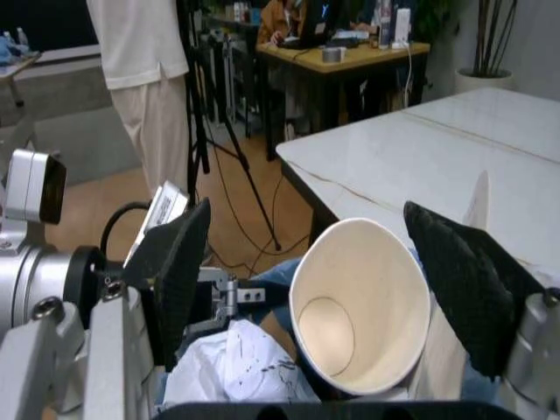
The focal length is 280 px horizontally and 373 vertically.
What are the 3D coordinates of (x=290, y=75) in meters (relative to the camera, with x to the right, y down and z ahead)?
(0.096, -0.799, 2.224)

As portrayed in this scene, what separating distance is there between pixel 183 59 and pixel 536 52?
2.454 metres

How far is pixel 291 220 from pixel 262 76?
102.4cm

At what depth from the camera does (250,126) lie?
2916 millimetres

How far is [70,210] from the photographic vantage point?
2062 mm

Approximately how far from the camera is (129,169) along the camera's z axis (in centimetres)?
247.2

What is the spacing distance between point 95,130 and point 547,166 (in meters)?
3.828

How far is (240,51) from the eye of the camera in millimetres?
2697

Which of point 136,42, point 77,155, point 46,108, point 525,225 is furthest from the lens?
point 46,108

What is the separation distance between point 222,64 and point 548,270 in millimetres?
3048

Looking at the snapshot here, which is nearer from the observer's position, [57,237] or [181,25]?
[181,25]

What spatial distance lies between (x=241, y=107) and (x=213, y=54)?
1.583 ft

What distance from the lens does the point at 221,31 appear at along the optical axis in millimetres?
3169

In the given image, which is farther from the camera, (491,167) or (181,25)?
(181,25)

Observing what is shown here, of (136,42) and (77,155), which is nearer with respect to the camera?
(136,42)

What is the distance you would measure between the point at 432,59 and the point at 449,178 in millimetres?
2670

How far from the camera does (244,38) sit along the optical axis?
267.3 cm

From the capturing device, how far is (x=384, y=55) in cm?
155.3

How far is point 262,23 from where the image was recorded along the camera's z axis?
7.557 ft

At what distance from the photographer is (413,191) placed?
1.667ft

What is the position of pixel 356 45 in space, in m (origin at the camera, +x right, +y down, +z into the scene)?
(0.496, -0.780, 1.773)

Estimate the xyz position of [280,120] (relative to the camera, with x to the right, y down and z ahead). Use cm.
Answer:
(2.2, -59.8, 248.5)

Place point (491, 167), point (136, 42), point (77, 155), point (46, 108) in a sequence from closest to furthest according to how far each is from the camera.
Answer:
point (491, 167) → point (136, 42) → point (77, 155) → point (46, 108)
